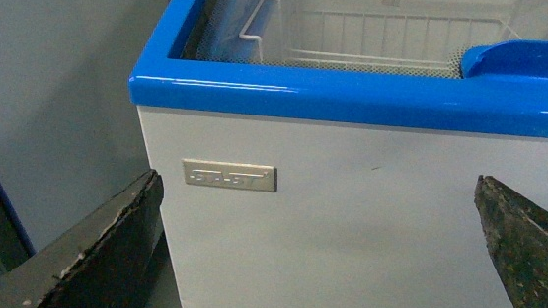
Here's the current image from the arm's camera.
### In the left-right direction, how far is the fridge at <363, 94> from the fingers (centimeters)? Just the number. Positive means right.
4.0

### In this picture, how far from the camera is the fridge at <363, 94> (centimeters)? Just the number.
24.3

